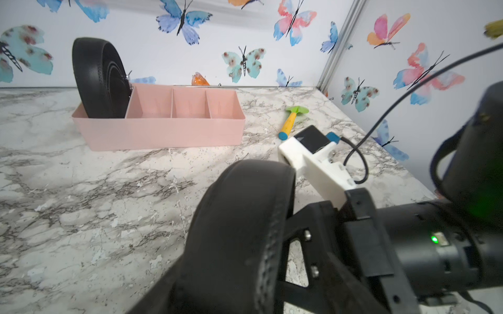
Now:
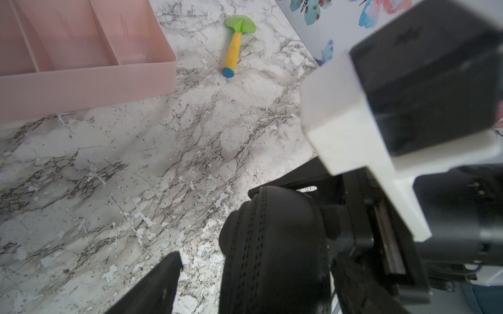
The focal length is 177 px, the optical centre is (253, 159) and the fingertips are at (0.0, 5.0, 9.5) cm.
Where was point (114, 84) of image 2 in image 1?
[204, 130]
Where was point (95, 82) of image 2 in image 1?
[195, 127]
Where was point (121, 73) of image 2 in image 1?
[210, 124]
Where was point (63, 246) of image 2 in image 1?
[137, 227]
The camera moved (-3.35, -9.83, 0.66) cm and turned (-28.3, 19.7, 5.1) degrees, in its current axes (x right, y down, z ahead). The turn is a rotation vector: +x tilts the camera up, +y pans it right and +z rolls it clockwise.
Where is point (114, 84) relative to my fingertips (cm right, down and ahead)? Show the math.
Same point in image 1: (204, 130)
Lens distortion: small
Corrected for the turn = (204, 130) rotated by (28.3, -19.7, -5.1) degrees = (91, 13)
Parallax in y = 13 - 84 = -71 px
Pixels from centre = 13 - 159 = -146 px
Depth = (focal length · move down - pixels from centre · move ahead) / parallax = (177 · (-9.83) - (-146) · 0.66) / (-71) = (-1739.91 - (-96.36)) / (-71) = -1643.55 / (-71) = 23.1 cm
Right of the camera ≈ -18.3 cm
Down from the camera ≈ -9.3 cm
Offset = (right, down, depth) - fingertips = (-18.3, -9.3, 23.1) - (0.0, 5.0, 9.5) = (-18.3, -14.3, 13.6) cm
If I closed now, would that point be between the fingertips? no
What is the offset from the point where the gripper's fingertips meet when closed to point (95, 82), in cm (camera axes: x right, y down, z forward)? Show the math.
Same point in image 1: (195, 127)
Lens distortion: small
Corrected for the turn = (195, 127) rotated by (28.3, -19.7, -5.1) degrees = (72, 6)
Parallax in y = 6 - 82 = -76 px
Pixels from centre = 6 - 159 = -153 px
Depth = (focal length · move down - pixels from centre · move ahead) / parallax = (177 · (-9.83) - (-153) · 0.66) / (-76) = (-1739.91 - (-100.98)) / (-76) = -1638.93 / (-76) = 21.6 cm
Right of the camera ≈ -19.5 cm
Down from the camera ≈ -9.0 cm
Offset = (right, down, depth) - fingertips = (-19.5, -9.0, 21.6) - (0.0, 5.0, 9.5) = (-19.5, -14.0, 12.1) cm
If I closed now, would that point be between the fingertips? no
